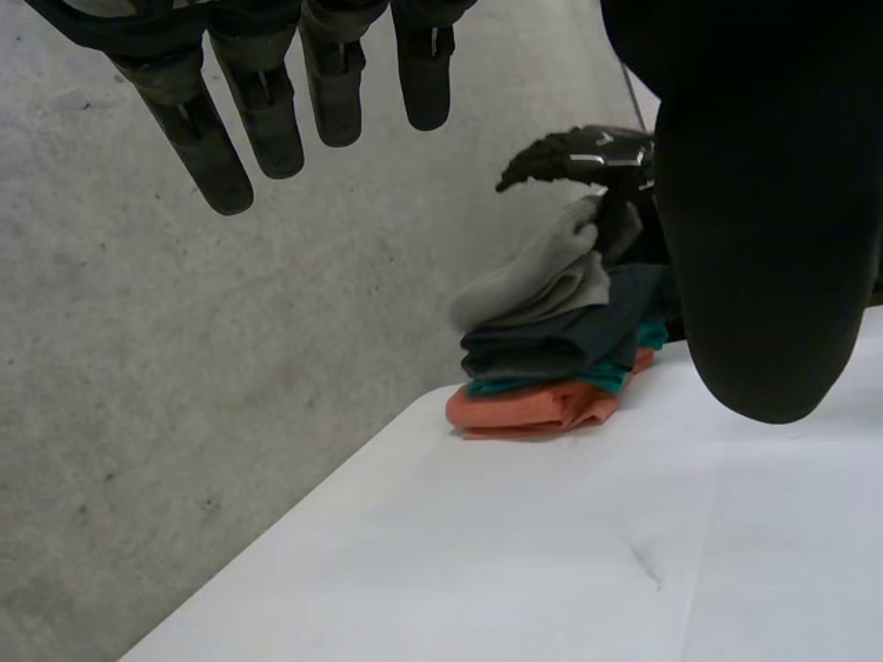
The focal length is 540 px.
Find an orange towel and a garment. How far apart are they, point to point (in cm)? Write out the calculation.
Orange towel: at (547, 410), depth ≈ 57.8 cm
Garment: at (556, 348), depth ≈ 58.2 cm
Gap in the image plane ≈ 6.7 cm
Depth gap = 58.2 - 57.8 = 0.4 cm
Distance = sqrt(gap in the image plane^2 + depth gap^2) = sqrt(6.7^2 + 0.4^2) = 6.7 cm
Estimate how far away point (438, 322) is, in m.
1.07
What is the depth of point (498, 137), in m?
1.41
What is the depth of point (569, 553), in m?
0.42
